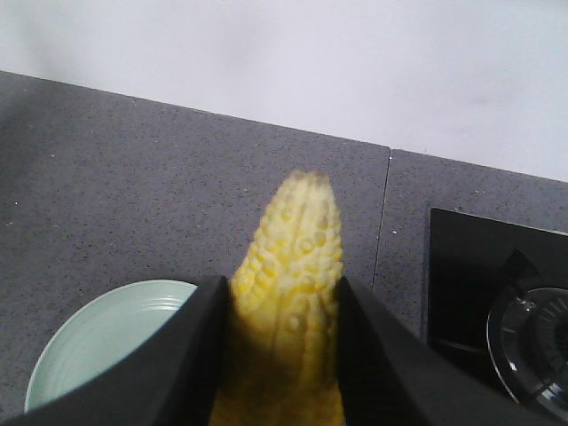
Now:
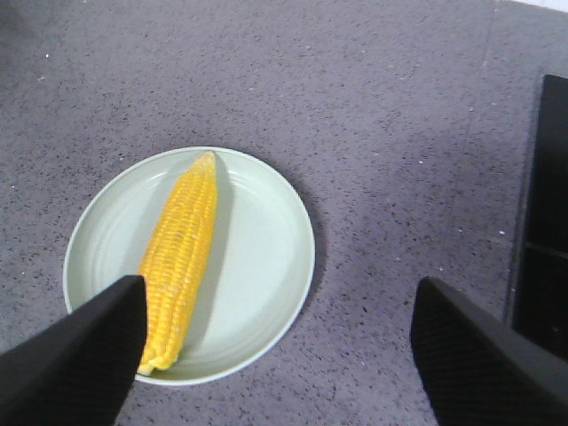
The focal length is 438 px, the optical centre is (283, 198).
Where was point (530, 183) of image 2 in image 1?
[427, 297]
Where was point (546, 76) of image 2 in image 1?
[432, 209]
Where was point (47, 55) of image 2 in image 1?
[16, 203]
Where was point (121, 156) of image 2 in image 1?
[81, 291]
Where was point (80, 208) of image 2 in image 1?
[41, 342]
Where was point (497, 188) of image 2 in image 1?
[402, 303]
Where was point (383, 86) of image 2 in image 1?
hidden
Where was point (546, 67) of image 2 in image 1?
[432, 202]
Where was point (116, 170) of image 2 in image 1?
[76, 305]
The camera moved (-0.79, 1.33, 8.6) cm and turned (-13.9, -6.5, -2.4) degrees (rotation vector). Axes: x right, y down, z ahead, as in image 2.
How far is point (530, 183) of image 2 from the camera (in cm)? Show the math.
In image 1: (427, 297)
Lens distortion: small
Corrected for the turn = (427, 297) rotated by (13.9, 6.5, 2.4) degrees = (478, 198)
Disparity in x = 478 − 530 = -52 px
Pixels from centre = 478 − 283 = 195 px
Depth = (focal length × move right − pixels from centre × move ahead) ÷ disparity = (438 × (-0.79) − 195 × 8.6) ÷ (-52) = (-346.02 − 1677) ÷ (-52) = -2023.02 ÷ (-52) = 38.9 cm
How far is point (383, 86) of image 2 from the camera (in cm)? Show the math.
In image 1: hidden, so can't triangulate
Estimated depth ≈ 45.7 cm
